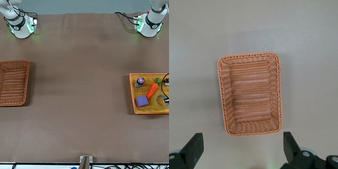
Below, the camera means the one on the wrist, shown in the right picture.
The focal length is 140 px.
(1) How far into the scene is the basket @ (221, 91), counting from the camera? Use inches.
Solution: Roughly 21.3 in
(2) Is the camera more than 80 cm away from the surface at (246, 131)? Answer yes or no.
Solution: No
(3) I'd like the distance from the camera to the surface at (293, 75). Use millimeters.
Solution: Roughly 595 mm
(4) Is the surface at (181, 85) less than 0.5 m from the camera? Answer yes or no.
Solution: No
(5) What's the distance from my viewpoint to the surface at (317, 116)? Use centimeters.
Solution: Roughly 63.1 cm
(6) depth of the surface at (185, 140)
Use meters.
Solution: Roughly 0.651 m
